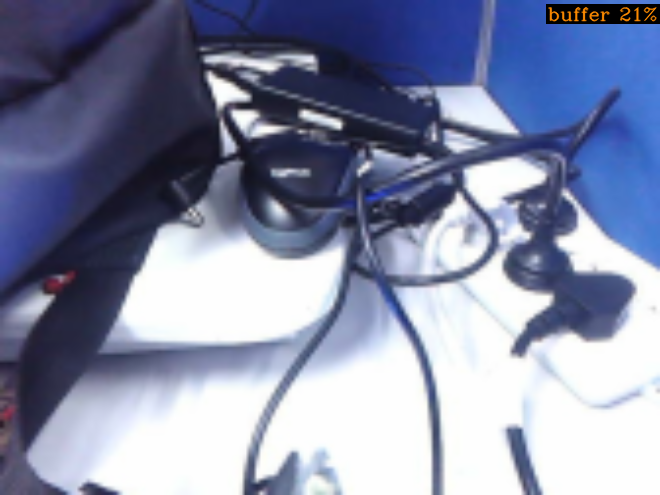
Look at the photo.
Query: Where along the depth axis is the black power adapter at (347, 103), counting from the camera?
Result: 40 cm
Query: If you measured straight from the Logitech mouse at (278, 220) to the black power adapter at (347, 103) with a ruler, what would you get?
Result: 15 cm
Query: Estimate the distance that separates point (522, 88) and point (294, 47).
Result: 24 cm
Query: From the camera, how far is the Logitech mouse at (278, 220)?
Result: 29 cm
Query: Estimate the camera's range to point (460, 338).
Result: 33 cm
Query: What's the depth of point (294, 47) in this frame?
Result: 62 cm
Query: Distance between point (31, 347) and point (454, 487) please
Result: 19 cm
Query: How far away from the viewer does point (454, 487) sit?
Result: 25 cm
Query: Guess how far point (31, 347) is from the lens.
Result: 25 cm
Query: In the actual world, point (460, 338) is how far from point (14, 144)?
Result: 23 cm
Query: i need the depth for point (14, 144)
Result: 24 cm
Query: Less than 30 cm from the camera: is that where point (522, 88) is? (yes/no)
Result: no
